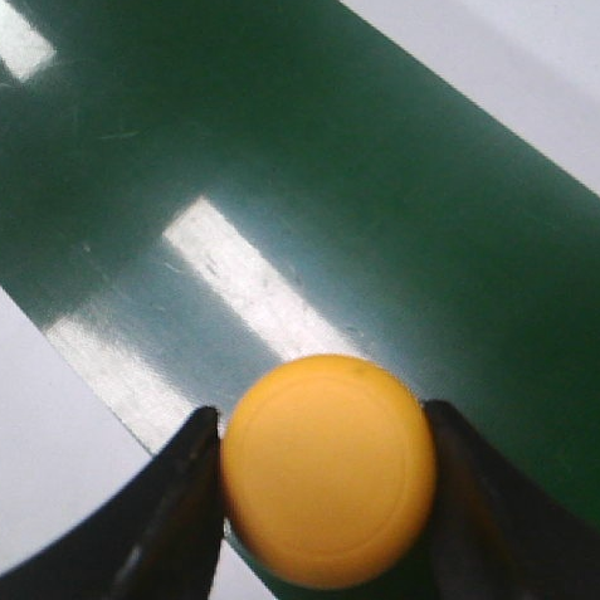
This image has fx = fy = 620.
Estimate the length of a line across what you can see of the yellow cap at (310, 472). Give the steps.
Physical size ≈ 3.0 cm
Endpoints: (222, 472), (434, 472)
Size in the image = 434 - 222 = 212 px
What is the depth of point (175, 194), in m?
0.206
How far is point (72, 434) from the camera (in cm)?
26.1
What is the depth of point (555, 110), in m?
0.278
